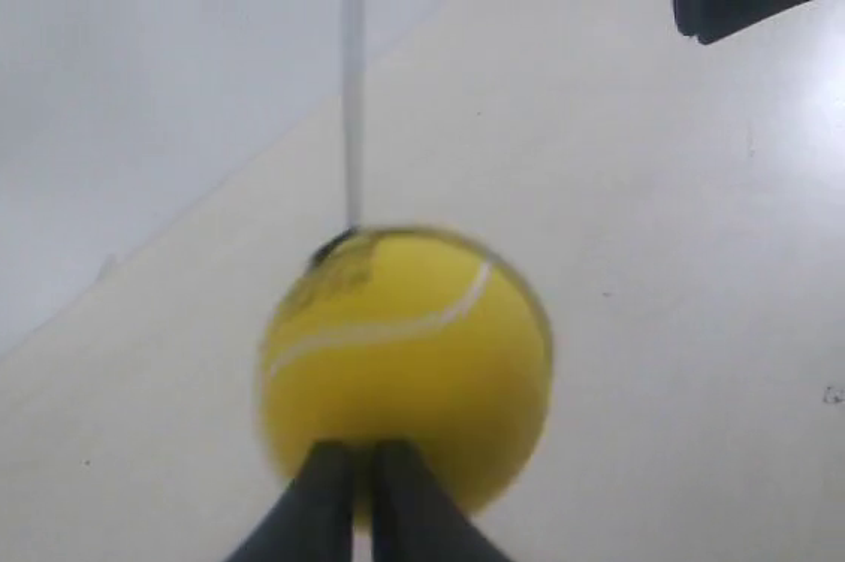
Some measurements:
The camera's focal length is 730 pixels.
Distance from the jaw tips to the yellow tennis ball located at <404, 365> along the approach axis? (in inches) 1.0
